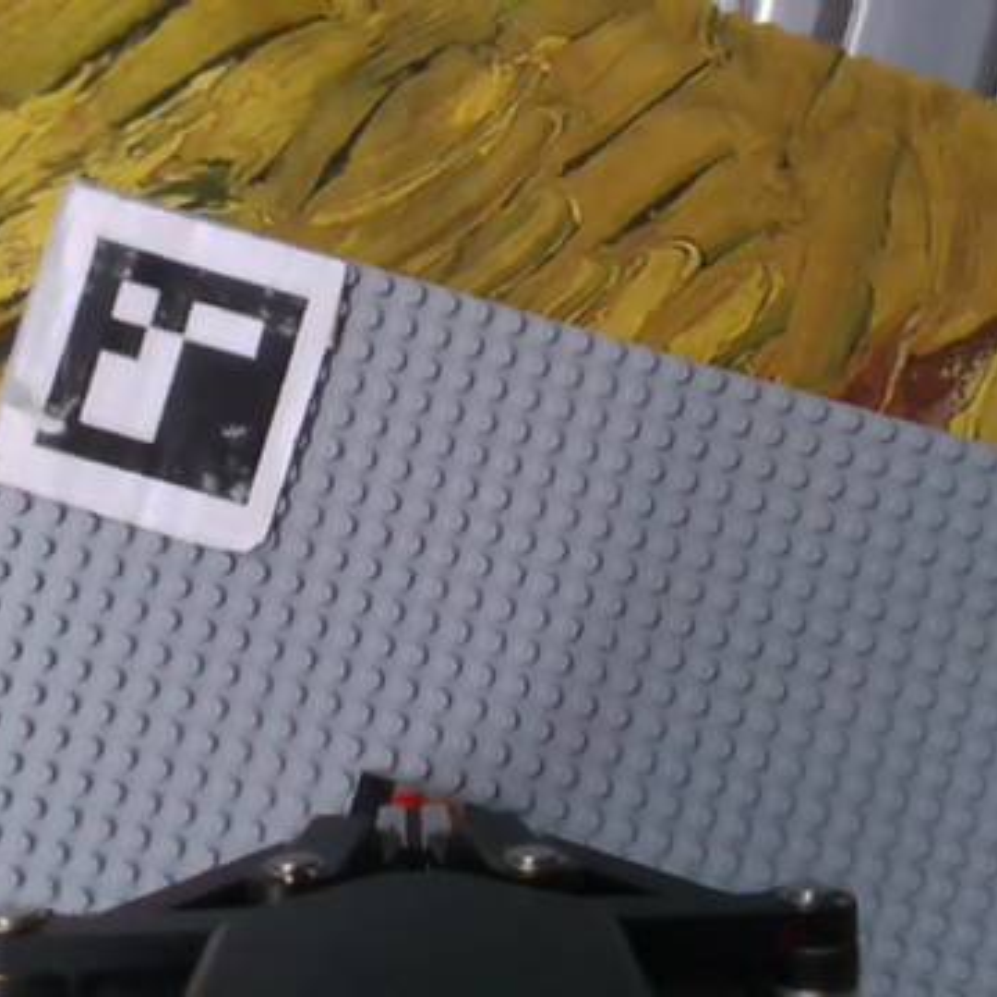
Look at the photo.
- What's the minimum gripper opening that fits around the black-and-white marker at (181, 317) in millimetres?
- 67 mm
